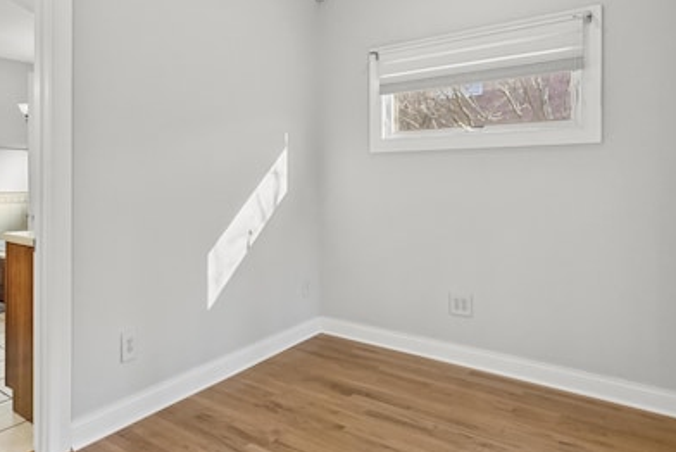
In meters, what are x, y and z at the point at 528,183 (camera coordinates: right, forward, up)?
(1.06, 3.10, 0.26)

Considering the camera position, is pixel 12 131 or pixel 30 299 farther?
pixel 12 131

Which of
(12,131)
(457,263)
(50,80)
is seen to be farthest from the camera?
(12,131)

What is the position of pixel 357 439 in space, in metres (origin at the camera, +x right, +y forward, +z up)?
(0.07, 2.41, -0.95)

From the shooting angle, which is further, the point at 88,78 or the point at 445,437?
the point at 445,437

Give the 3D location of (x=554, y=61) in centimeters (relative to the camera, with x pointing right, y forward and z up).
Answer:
(116, 296, 92)

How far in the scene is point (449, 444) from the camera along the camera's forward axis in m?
2.43

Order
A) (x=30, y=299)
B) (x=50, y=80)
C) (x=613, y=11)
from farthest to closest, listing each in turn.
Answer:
(x=613, y=11), (x=30, y=299), (x=50, y=80)

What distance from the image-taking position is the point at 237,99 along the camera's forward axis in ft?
9.71

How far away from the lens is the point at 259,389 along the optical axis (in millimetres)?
2865

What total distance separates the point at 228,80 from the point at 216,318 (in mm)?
1398

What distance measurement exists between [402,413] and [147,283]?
1.42 metres

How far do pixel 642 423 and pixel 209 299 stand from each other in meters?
2.20

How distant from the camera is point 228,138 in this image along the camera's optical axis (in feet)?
9.55

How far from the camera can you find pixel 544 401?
294 cm

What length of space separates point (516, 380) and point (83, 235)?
2514 mm

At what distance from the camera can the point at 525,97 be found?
312 cm

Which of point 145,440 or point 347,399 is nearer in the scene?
point 145,440

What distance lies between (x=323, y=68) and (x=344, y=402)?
2294mm

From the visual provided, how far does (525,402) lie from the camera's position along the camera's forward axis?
290 cm

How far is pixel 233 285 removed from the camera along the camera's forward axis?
3.04 metres

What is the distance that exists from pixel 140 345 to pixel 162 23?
5.30ft

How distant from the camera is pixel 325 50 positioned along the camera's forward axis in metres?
3.69
